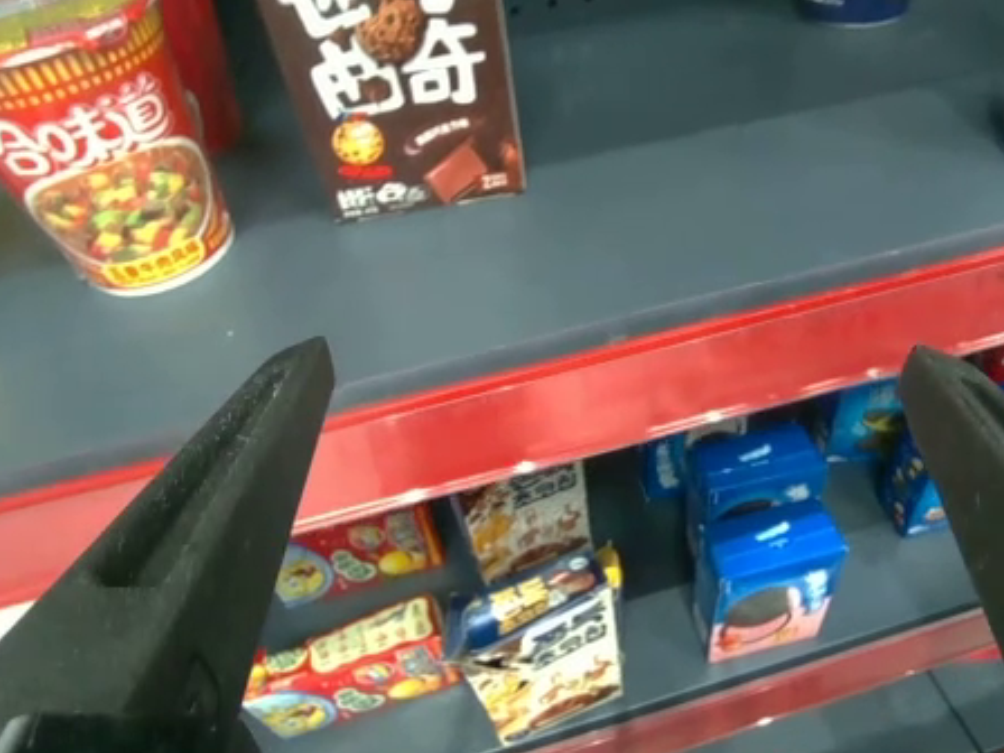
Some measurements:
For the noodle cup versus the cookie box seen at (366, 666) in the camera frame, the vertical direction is up.
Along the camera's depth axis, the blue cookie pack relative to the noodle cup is farther.
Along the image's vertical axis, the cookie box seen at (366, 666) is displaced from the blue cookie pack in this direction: down.
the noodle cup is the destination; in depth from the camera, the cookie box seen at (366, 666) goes closer
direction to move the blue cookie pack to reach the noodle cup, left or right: left
